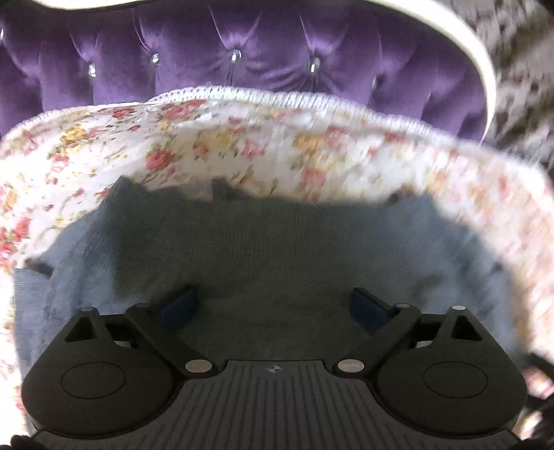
Q: quick check: the spot at (x=141, y=262) or the floral cover near (x=242, y=138) closer to cam?
A: Of the spot at (x=141, y=262) and the floral cover near (x=242, y=138), the one in front from the camera's view is the spot at (x=141, y=262).
Q: Is the grey fleecy garment near (x=277, y=249) nearer the camera than the purple tufted backrest near (x=242, y=51), or is it the reverse?
A: The nearer to the camera, of the grey fleecy garment near (x=277, y=249) and the purple tufted backrest near (x=242, y=51), is the grey fleecy garment.
Q: Where along the depth axis is the spot at (x=378, y=265), counting from the camera?
A: The distance from the camera to the spot at (x=378, y=265) comes out to 6.7 inches.
Q: So how far is the spot at (x=286, y=326) from the purple tufted backrest near (x=242, y=51)?
A: The purple tufted backrest near (x=242, y=51) lies at a distance from the spot at (x=286, y=326) of about 10.6 inches.
Q: Of the two, the spot at (x=177, y=268) and the spot at (x=328, y=155), which one is farther back?
A: Of the spot at (x=177, y=268) and the spot at (x=328, y=155), the more distant from the viewpoint is the spot at (x=328, y=155).
Q: What's the distance to the spot at (x=433, y=82) from the camera position?
A: The distance between the lens and the spot at (x=433, y=82) is 10.3 inches.
Q: Guess how far the spot at (x=286, y=326) is from the lens.
A: The distance from the camera to the spot at (x=286, y=326) is 5.3 inches.
